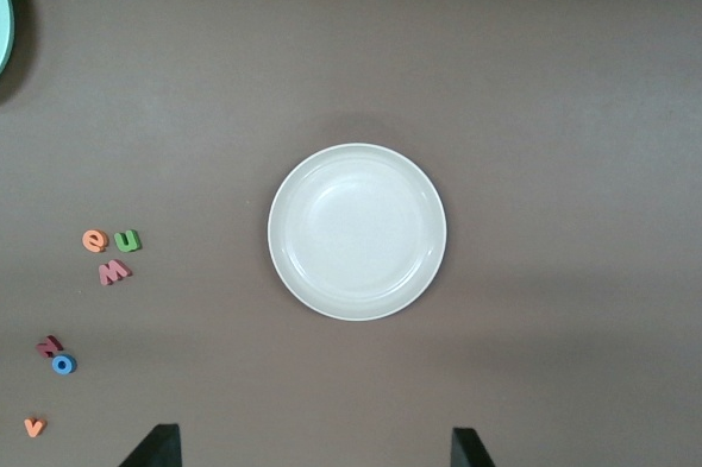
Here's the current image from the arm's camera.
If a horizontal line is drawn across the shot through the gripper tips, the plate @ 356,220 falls above it.
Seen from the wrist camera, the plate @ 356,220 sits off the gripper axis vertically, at 7.4 cm up.
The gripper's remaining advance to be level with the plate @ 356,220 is 37.7 cm.
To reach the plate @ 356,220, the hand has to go right.
